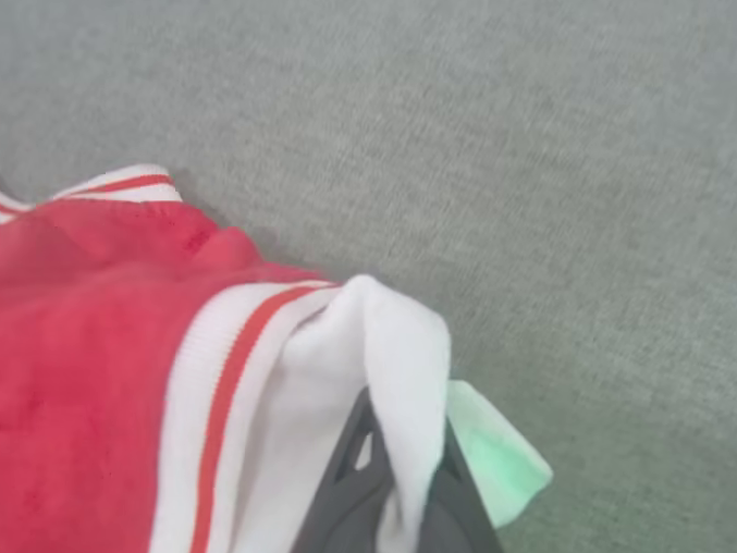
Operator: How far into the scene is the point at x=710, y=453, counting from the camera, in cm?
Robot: approx. 14.3 cm
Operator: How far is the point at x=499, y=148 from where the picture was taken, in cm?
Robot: approx. 18.4 cm
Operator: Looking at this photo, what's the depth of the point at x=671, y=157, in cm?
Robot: approx. 17.7 cm
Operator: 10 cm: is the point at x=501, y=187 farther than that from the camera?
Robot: yes
